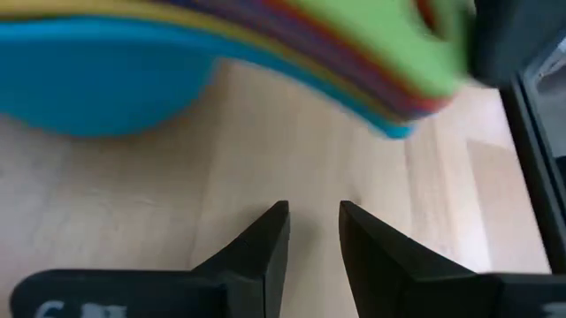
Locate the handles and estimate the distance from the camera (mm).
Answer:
(380, 79), 64 mm

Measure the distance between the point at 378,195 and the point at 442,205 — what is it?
3.9 cm

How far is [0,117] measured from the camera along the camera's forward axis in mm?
104

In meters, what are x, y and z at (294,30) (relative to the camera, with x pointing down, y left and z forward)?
(-0.027, -0.002, 0.058)

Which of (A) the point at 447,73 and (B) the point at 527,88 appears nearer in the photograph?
(A) the point at 447,73

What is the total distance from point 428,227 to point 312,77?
0.107 metres

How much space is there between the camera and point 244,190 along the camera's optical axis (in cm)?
12.0

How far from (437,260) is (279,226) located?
4.0 centimetres

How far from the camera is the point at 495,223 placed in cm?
15.4

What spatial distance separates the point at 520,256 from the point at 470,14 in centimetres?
14.6

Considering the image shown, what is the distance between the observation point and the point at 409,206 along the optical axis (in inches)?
5.41

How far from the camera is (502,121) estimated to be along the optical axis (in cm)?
19.2

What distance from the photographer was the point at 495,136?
183 mm

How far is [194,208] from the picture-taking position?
0.113 metres

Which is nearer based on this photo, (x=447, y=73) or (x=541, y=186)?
(x=447, y=73)

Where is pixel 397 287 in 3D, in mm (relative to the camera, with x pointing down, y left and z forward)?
(27, -24, 61)

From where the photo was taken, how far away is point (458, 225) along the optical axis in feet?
0.473

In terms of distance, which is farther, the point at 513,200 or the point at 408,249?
the point at 513,200
